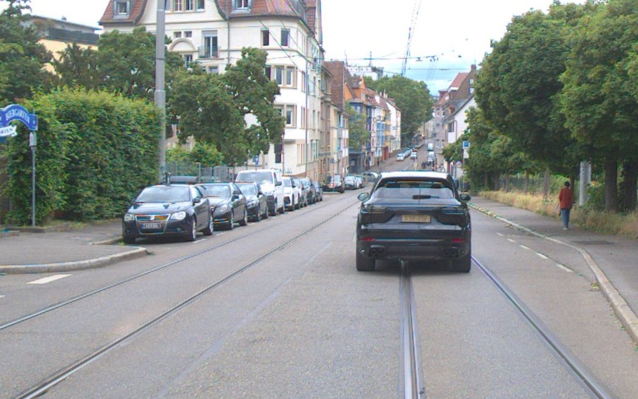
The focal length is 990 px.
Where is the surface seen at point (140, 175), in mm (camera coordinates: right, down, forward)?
(-6220, -813, 35541)

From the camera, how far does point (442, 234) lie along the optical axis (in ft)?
51.6

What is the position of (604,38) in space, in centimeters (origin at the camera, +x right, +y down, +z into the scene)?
(690, -371, 2326)

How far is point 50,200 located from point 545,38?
1470 cm

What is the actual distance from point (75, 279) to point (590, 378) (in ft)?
32.4

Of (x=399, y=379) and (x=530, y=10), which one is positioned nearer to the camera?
(x=399, y=379)

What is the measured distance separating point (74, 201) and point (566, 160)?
17.1 meters

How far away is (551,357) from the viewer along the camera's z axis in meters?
8.87

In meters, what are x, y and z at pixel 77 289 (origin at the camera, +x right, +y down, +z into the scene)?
(-3.40, 1.22, 14.50)

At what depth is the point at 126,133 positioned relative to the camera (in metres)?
33.3

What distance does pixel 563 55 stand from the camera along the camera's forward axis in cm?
2864

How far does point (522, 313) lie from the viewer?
38.8ft

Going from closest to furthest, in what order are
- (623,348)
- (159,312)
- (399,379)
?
(399,379)
(623,348)
(159,312)

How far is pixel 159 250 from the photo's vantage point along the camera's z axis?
23013mm

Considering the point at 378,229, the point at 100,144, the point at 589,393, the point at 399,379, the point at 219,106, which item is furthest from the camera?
the point at 219,106

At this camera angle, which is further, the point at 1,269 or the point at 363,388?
the point at 1,269

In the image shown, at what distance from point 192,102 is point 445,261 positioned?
151ft

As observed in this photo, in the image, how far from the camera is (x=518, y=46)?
29.8 m

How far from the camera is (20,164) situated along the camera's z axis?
2663 centimetres

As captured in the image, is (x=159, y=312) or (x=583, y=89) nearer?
(x=159, y=312)

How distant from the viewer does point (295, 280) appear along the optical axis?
15.6m

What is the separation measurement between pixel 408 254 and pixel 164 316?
528 centimetres

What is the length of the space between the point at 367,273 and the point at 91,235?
12.1 metres
